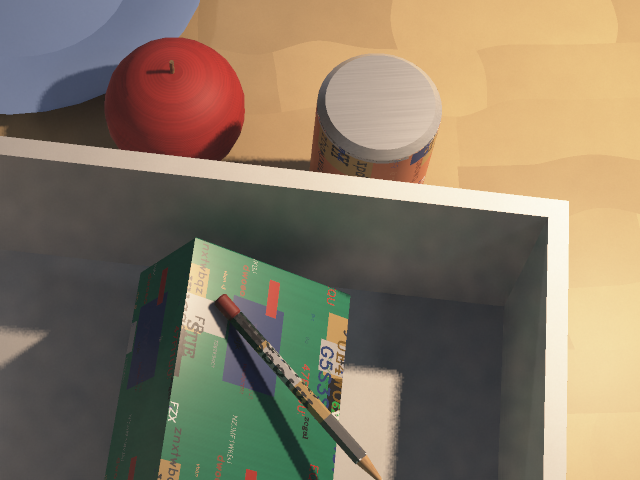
Comparing the point at (274, 317) with the point at (522, 82), the object at greater depth is the point at (522, 82).
The depth of the point at (122, 20) is 80.8 centimetres.
Along the camera's viewing axis, the can at pixel (376, 120) is 65.2 centimetres out.
